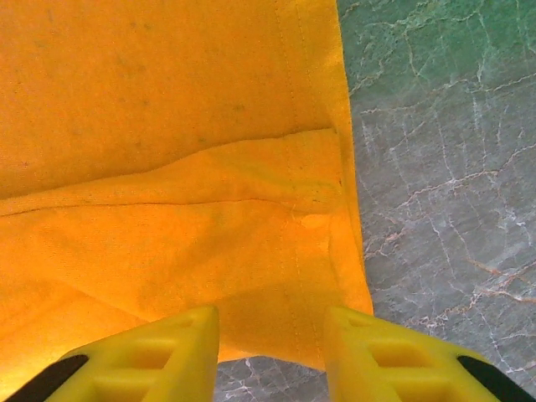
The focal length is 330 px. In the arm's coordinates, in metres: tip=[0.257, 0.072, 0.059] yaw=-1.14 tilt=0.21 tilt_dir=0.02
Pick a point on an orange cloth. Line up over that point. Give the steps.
Orange cloth: at (177, 177)
Where the gripper would land: (265, 266)
Gap right in the picture ≈ -0.030 m
Gap up in the picture ≈ 0.035 m
Picture right, in the arm's axes = (cos(yaw), sin(yaw)) = (cos(-1.14), sin(-1.14)) = (0.418, -0.909)
Picture up, in the arm's axes = (-sin(yaw), cos(yaw)) = (0.909, 0.418)
Move = gap right · picture right + gap up · picture up = -0.030 · (0.418, -0.909) + 0.035 · (0.909, 0.418) = (0.019, 0.042) m
Goal = tip + move = (0.257, 0.072) + (0.019, 0.042) = (0.276, 0.114) m
Length of the move = √(0.019² + 0.042²) = 0.046 m
Already lined up (within 0.02 m)? 0.046 ≥ 0.02, so no
